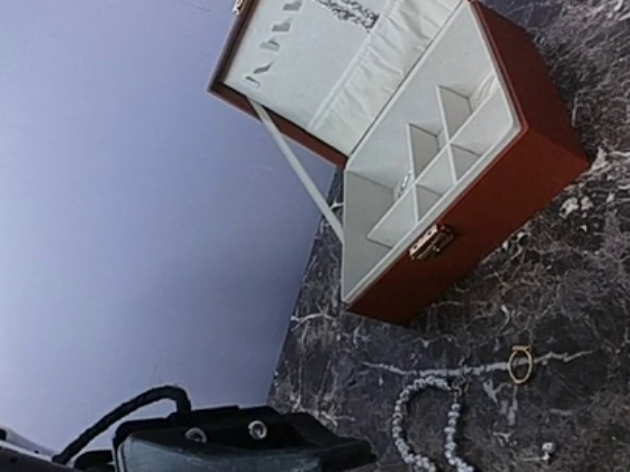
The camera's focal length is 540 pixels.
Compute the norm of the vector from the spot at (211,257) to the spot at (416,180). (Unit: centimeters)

about 42.2 centimeters

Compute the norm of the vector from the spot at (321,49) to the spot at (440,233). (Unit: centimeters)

about 23.5 centimeters

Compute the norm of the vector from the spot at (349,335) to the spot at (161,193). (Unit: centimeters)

about 37.1 centimeters

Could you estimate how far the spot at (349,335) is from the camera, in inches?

about 22.3 inches

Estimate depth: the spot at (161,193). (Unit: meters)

about 0.766 meters

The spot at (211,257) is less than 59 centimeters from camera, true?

nope

